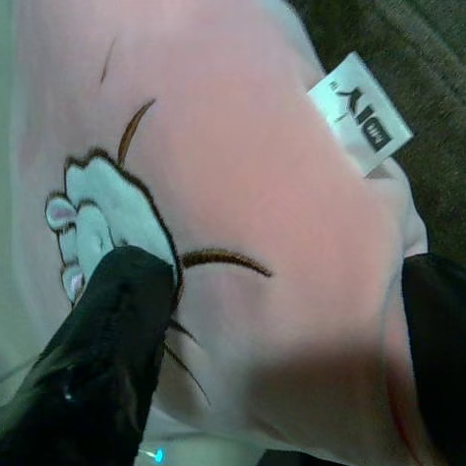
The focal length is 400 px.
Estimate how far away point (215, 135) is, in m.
0.094
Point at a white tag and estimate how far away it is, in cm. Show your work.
Position in the image: (349, 97)
Endpoints: (333, 132), (385, 95)
Apparent span = √((385 − 333)² + (132 − 95)²) = 64 px
Actual span ≈ 1.3 cm
Distance from the camera = focal length × actual span / apparent span = 400 × 1.3 / 64 = 8.1 cm
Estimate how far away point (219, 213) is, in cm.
9.2
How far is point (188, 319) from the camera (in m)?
0.104
